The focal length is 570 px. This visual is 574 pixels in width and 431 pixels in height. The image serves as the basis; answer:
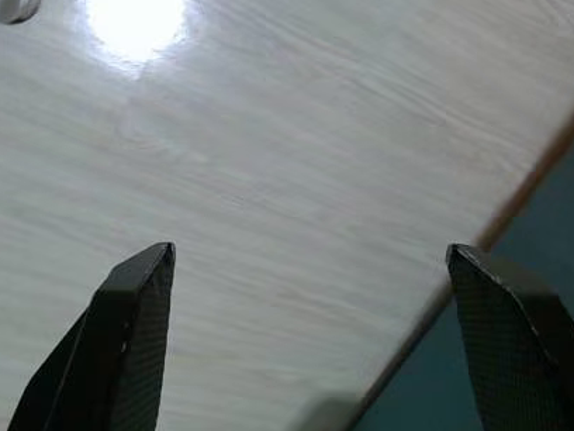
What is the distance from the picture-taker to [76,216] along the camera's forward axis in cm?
62.6

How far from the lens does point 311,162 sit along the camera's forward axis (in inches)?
26.41

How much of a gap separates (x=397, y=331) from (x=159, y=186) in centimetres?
44.2

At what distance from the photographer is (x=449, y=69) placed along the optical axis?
2.152ft

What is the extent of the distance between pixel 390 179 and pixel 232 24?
279 mm

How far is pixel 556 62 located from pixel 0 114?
628 millimetres

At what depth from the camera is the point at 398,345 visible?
887 mm

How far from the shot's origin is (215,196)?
65.8 cm

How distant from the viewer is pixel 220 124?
24.22 inches

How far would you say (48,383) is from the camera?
7.3 cm

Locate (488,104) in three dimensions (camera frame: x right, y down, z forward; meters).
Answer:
(0.245, -0.135, 0.695)

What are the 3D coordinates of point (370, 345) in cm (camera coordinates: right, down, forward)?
(12.5, 19.4, 87.3)

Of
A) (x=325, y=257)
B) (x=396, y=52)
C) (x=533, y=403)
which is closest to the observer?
(x=533, y=403)

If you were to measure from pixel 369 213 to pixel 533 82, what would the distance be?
10.03 inches

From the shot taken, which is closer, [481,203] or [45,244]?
[45,244]

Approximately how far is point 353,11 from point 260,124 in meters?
0.15

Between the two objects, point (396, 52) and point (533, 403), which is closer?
point (533, 403)

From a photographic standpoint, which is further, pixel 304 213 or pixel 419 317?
pixel 419 317

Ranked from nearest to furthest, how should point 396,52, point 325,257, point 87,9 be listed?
point 87,9, point 396,52, point 325,257

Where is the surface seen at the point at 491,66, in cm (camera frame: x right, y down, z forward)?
(24.0, -17.5, 66.8)

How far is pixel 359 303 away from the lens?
819 mm

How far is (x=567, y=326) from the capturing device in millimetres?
86

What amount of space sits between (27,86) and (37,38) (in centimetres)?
5.1
